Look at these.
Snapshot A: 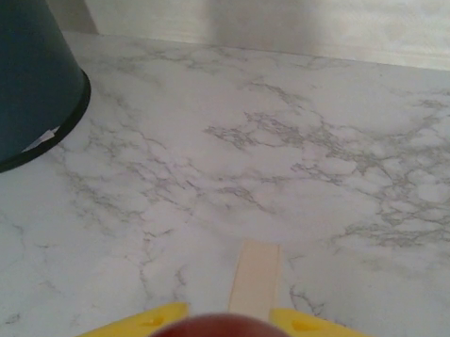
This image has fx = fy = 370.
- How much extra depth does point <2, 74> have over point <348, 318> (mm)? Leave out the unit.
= 83
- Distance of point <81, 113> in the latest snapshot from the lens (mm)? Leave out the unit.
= 483
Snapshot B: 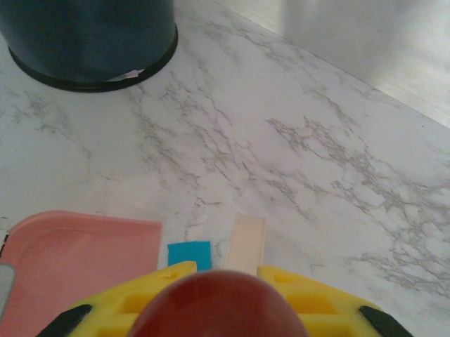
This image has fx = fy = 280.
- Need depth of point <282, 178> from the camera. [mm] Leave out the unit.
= 335
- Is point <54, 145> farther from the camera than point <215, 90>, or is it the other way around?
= point <215, 90>
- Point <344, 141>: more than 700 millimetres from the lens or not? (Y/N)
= N
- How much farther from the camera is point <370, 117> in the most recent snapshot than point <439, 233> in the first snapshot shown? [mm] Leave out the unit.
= 70
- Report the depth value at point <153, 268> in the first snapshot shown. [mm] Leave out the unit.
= 340
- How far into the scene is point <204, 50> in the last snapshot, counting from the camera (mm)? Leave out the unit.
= 422
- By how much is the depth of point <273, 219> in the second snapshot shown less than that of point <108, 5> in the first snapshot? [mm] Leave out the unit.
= 251
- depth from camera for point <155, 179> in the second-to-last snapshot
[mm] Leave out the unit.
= 406
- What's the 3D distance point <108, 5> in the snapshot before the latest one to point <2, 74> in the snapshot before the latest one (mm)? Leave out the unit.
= 240
